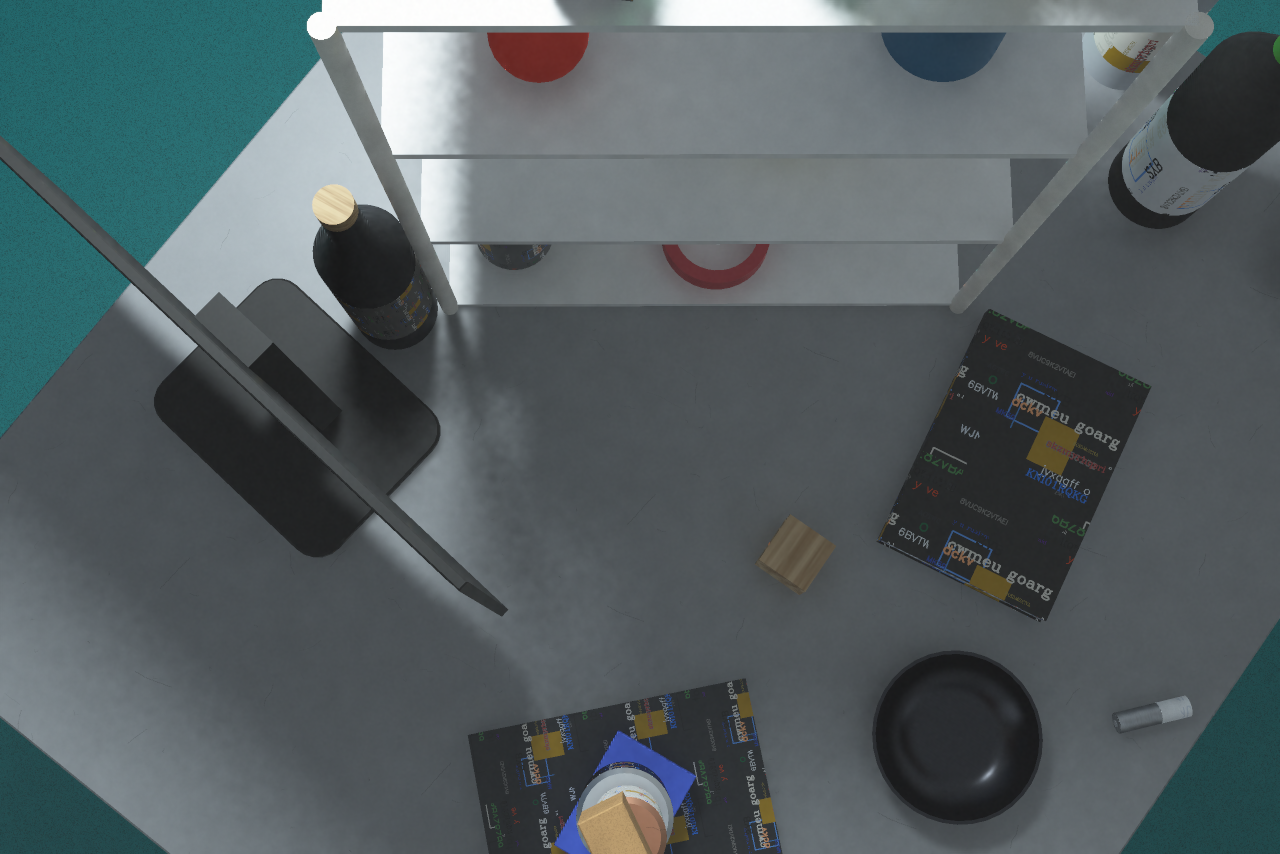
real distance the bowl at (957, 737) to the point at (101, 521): 2.5 feet
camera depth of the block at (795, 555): 4.3 feet
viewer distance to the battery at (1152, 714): 4.3 feet
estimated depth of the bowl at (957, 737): 4.3 feet
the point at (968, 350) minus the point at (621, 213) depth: 0.6 feet
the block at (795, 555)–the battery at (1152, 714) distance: 1.1 feet
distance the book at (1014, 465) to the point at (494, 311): 1.6 feet
